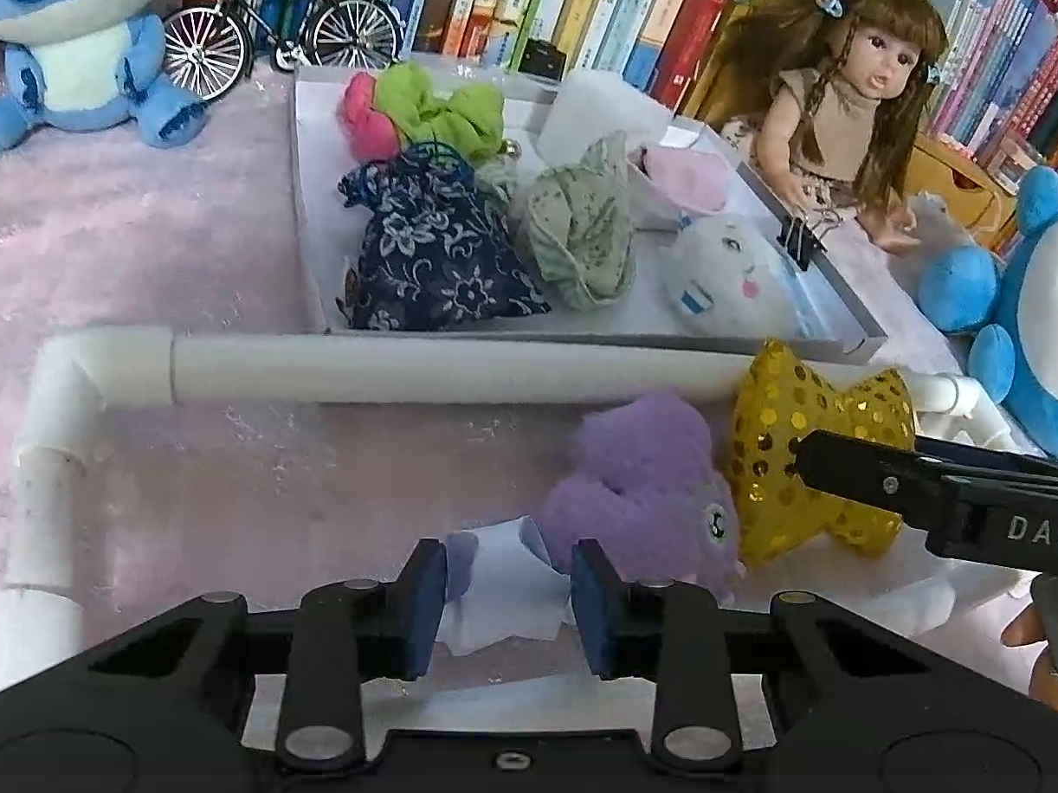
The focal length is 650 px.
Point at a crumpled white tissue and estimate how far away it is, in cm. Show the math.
Location: (508, 590)
Opposite edges: (488, 526), (508, 639)
Apparent span = sqrt((508 - 488)**2 + (639 - 526)**2) = 115 px
Actual span ~ 2.7 cm
Depth = focal length * actual span / apparent span = 650 * 2.7 / 115 = 15.3 cm
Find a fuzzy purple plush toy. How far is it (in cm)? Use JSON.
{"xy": [642, 495], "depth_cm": 19.9}
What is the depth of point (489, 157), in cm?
30.8
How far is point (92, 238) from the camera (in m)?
0.23
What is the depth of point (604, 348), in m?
0.22
